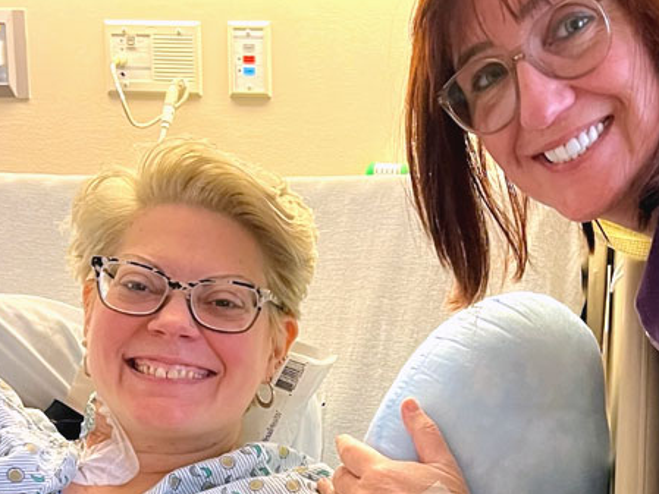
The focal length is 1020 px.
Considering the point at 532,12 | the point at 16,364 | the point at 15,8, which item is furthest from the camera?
the point at 15,8

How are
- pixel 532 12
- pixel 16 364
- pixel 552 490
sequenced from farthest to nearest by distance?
1. pixel 16 364
2. pixel 552 490
3. pixel 532 12

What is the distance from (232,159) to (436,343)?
37 centimetres

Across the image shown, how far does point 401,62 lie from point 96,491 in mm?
1255

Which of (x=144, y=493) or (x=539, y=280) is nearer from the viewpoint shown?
(x=144, y=493)

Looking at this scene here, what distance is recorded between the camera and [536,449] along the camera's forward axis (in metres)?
1.18

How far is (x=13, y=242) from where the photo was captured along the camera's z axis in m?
2.02

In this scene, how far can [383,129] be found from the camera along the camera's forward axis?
2311mm

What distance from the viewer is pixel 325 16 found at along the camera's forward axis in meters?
2.30

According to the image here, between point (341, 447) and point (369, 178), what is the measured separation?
2.80ft

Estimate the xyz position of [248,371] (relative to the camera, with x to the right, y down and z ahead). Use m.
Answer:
(-0.10, 0.16, 1.31)

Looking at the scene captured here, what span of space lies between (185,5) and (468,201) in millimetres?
1373

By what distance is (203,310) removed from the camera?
1301 mm

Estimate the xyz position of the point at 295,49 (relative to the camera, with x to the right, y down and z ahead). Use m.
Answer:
(-0.08, -0.45, 2.31)

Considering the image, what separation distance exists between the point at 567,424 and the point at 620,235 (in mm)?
274

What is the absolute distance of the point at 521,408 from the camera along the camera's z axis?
1.20 meters

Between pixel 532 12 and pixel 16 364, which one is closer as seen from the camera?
pixel 532 12

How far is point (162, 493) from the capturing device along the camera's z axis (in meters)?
1.27

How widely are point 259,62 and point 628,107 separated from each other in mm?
1523

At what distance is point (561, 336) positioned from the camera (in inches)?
49.2

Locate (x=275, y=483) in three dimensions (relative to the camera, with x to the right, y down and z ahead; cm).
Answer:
(-7, 30, 130)

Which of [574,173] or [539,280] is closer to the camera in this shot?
[574,173]

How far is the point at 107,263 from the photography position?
52.1 inches
